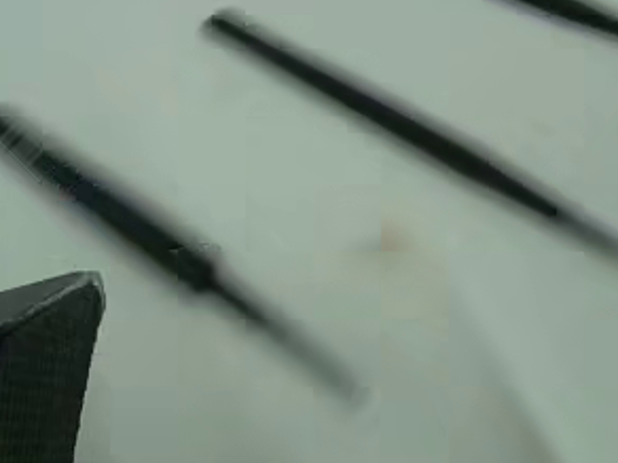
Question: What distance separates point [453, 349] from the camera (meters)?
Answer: Approximately 0.145 m.

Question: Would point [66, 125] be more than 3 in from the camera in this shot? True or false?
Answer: True.

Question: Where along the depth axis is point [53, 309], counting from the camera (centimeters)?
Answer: Approximately 8.6 cm.

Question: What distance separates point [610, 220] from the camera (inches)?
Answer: Approximately 6.4 in.

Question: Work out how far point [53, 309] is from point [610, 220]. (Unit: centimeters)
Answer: Approximately 11.4 cm.

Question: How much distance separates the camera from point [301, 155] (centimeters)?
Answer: Approximately 17.4 cm.

